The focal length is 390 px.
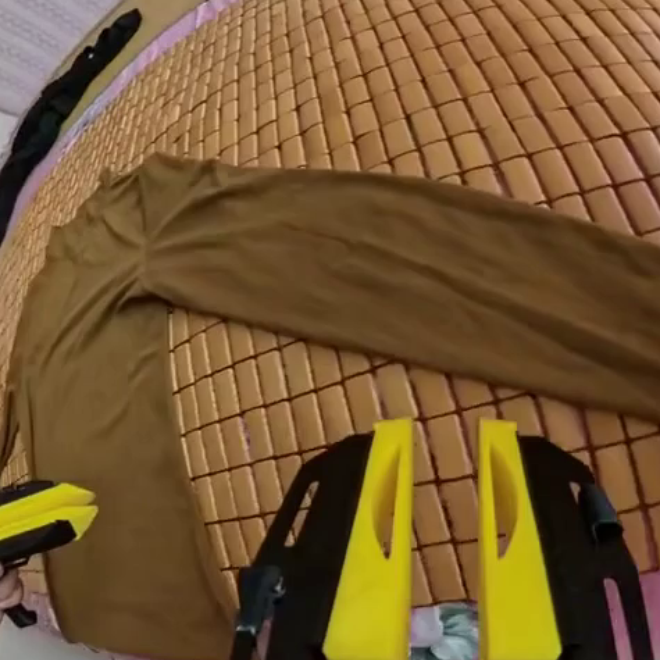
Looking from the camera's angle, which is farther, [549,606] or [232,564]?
[232,564]

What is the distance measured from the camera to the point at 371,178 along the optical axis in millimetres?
300

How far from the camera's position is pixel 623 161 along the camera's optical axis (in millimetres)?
208

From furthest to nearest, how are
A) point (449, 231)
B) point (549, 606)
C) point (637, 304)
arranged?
point (449, 231) → point (637, 304) → point (549, 606)

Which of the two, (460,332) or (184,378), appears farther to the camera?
(184,378)

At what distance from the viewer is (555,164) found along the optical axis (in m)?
0.23

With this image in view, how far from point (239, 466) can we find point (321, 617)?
26.6 cm

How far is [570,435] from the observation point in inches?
7.40

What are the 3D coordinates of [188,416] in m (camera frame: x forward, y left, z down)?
(0.349, 0.132, 0.072)

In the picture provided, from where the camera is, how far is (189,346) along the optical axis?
0.37m

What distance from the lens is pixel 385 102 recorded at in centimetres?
31.9

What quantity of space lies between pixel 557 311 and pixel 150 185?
472mm

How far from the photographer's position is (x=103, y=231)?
50.2 centimetres

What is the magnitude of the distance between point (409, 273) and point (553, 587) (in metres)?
0.23

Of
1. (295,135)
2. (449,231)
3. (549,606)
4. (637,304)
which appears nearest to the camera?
(549,606)

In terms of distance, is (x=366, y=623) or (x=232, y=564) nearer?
(x=366, y=623)

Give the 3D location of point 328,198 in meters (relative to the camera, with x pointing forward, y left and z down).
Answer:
(0.317, 0.004, -0.106)

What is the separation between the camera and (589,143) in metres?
0.22

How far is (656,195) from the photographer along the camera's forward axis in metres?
0.19

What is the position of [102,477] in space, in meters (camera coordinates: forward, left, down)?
(0.374, 0.253, 0.138)

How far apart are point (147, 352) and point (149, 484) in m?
0.13

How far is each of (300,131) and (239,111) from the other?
0.376 feet

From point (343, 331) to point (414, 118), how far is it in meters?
0.18
